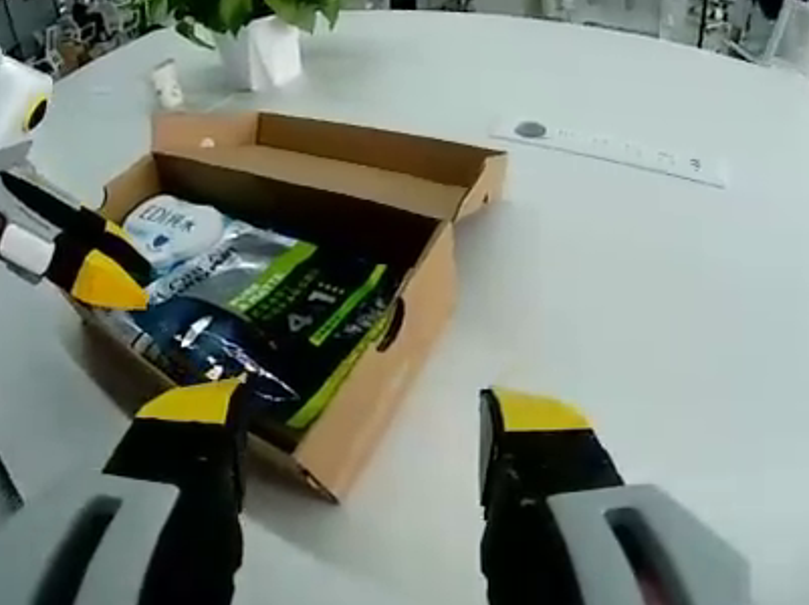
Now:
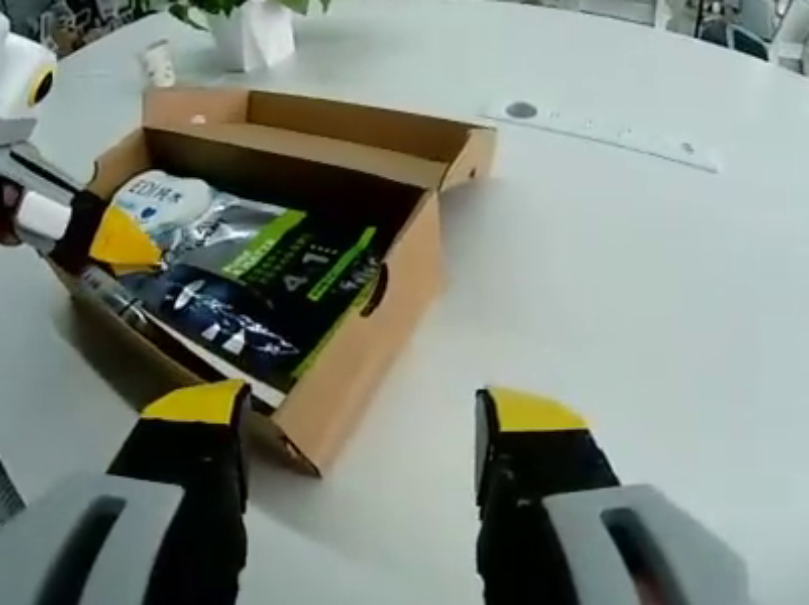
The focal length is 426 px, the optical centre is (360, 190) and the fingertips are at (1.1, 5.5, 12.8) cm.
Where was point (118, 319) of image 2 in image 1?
[129, 349]
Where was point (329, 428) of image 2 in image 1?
[346, 460]
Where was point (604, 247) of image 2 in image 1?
[615, 268]
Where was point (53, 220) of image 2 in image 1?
[35, 255]
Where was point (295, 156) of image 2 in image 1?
[305, 184]
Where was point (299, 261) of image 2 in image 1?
[305, 299]
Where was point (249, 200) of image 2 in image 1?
[260, 229]
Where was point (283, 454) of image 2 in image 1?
[303, 486]
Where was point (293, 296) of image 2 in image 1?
[296, 337]
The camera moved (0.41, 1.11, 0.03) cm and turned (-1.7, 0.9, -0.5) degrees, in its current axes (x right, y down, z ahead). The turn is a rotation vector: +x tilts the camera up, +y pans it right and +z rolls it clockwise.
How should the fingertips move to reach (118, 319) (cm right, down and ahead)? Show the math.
Match in image 1: (129, 349)
Lens distortion: too large to triangulate
Estimated depth ≈ 22.5 cm
Right of the camera ≈ -15.1 cm
Down from the camera ≈ 8.0 cm
Offset = (right, down, depth) - fingertips = (-15.1, 8.0, 22.5) - (1.1, 5.5, 12.8) = (-16.2, 2.5, 9.7) cm
Would the fingertips close on that exact spot? no
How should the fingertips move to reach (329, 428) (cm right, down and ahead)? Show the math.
Match in image 1: (346, 460)
Lens distortion: too large to triangulate
Estimated depth ≈ 17.9 cm
Right of the camera ≈ -1.5 cm
Down from the camera ≈ 11.3 cm
Offset = (right, down, depth) - fingertips = (-1.5, 11.3, 17.9) - (1.1, 5.5, 12.8) = (-2.6, 5.8, 5.1) cm
Would the fingertips close on that exact spot? no
